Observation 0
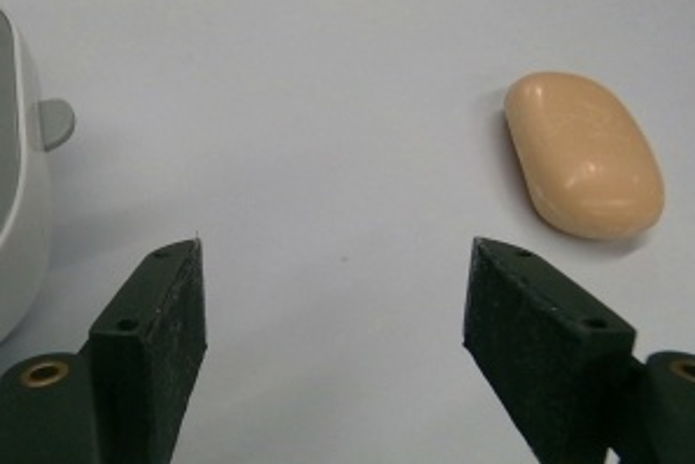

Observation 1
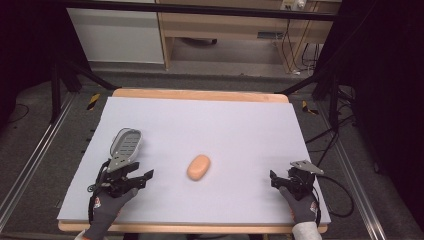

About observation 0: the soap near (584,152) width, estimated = 5.4 cm
